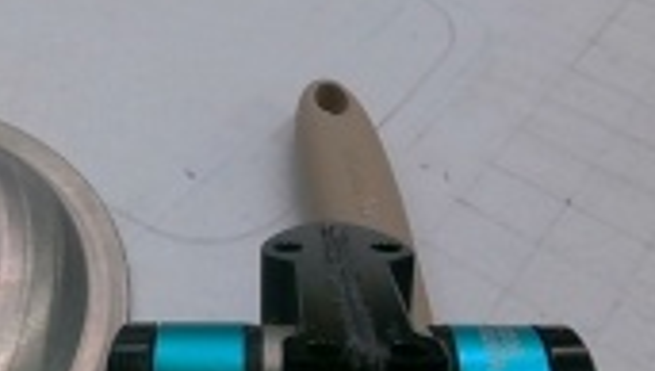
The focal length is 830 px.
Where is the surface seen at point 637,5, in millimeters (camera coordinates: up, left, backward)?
(63, -110, -315)

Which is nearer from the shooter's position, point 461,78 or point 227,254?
point 227,254

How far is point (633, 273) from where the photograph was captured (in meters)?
0.219

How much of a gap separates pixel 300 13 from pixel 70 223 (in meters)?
0.120

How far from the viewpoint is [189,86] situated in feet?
0.820

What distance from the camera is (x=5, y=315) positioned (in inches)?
6.97

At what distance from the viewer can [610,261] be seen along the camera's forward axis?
8.68 inches

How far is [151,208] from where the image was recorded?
213mm

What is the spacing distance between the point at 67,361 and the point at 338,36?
0.486 ft

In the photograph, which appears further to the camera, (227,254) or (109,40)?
(109,40)

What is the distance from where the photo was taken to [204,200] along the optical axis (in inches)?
8.53

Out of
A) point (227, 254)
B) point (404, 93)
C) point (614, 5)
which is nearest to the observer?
point (227, 254)

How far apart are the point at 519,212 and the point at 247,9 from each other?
11.5 centimetres

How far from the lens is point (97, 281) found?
190 mm

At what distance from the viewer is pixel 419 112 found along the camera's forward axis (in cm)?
25.5

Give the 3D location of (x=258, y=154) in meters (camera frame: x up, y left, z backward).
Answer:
(0.008, 0.020, -0.232)

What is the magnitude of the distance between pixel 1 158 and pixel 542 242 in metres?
0.143

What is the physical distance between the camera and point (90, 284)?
189 millimetres

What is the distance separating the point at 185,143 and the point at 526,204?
95 mm

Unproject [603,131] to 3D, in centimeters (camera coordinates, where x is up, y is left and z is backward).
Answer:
(1.5, -8.1, -25.9)

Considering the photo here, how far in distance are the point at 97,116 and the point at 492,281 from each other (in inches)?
4.62

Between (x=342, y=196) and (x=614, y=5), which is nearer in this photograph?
(x=342, y=196)

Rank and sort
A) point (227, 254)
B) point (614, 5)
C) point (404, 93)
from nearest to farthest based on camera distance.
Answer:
point (227, 254), point (404, 93), point (614, 5)
